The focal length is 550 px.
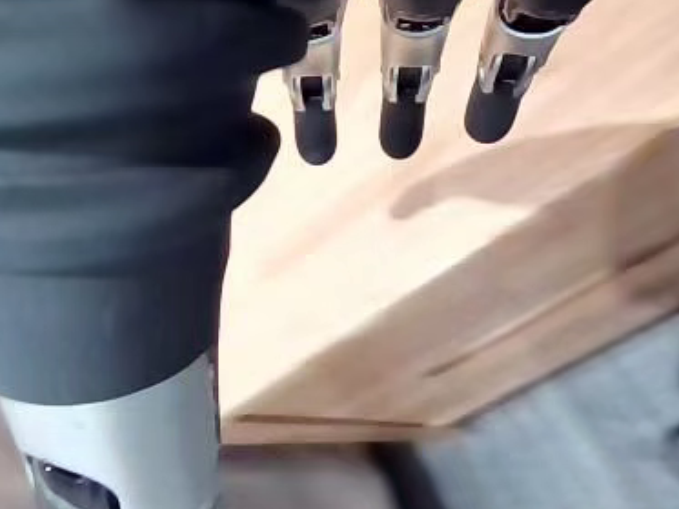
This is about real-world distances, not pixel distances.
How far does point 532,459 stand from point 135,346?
0.688 meters

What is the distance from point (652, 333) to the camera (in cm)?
61.4

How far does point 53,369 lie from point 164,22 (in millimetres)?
41

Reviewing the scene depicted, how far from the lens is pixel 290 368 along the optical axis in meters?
0.313

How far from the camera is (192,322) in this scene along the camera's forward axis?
68mm

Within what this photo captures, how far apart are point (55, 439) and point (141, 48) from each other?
0.050 m

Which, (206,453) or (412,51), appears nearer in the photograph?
(206,453)

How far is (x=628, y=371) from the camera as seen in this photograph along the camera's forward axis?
2.022 ft

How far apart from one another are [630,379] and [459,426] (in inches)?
8.21

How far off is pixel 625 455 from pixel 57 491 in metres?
0.656

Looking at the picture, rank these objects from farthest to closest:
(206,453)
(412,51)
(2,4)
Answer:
(412,51) → (206,453) → (2,4)

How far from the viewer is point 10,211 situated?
5.3 cm

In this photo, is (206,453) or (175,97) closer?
(175,97)

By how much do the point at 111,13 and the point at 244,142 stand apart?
0.063ft

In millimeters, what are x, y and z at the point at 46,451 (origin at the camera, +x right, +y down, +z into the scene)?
(-38, 26, 69)

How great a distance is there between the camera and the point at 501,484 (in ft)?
2.207

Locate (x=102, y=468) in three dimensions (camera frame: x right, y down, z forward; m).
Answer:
(-0.032, 0.029, 0.071)

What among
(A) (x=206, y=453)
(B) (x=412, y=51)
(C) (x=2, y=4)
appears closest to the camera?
(C) (x=2, y=4)

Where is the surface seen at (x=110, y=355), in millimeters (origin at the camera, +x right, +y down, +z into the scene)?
(-27, 12, 63)

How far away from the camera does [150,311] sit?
6.2 cm

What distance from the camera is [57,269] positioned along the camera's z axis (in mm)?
55

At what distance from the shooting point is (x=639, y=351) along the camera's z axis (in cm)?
61.4

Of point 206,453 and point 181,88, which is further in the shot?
point 206,453
